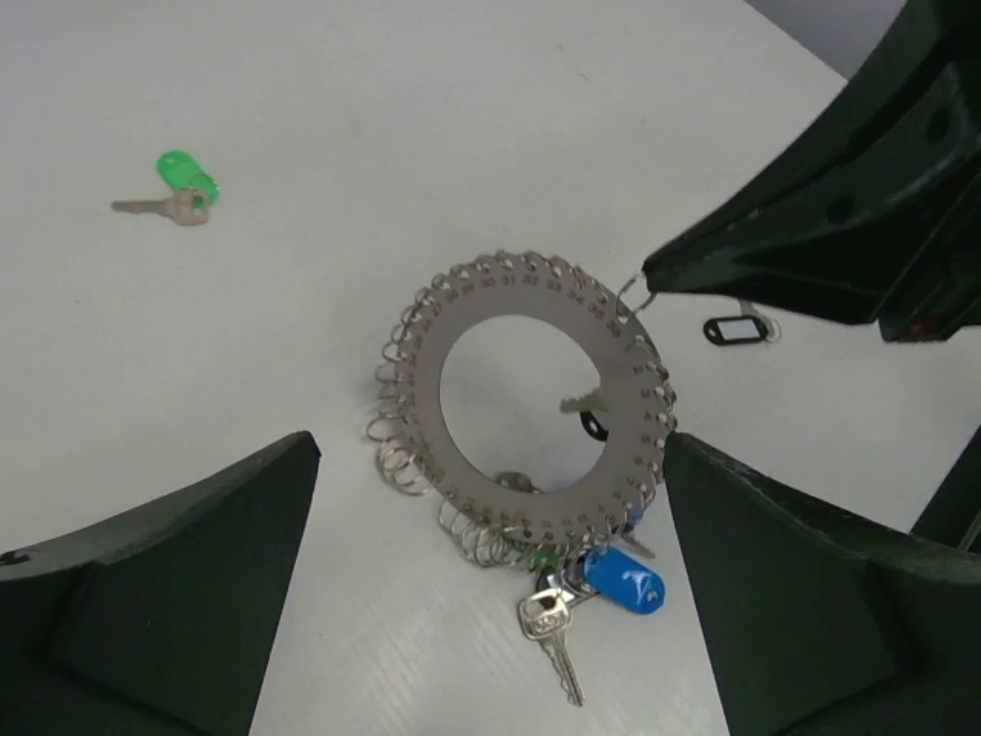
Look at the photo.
Drawing a vertical divider line midway between the green key near x=178, y=169 and the blue tag near x=615, y=574, which side of it is the blue tag near x=615, y=574 on, left or right?
A: left B: right
B
Making a two-panel strip of the green key near x=178, y=169 and the blue tag near x=615, y=574 arranged as they are in the photo, which panel goes on the left, the blue tag near x=615, y=574 or the green key near x=178, y=169?
A: the green key B: the blue tag
A
If the screen darkens row by row starting at the top, which of the blue tag near x=615, y=574 or the green key near x=178, y=169 goes dark first?
A: the blue tag B: the green key
B
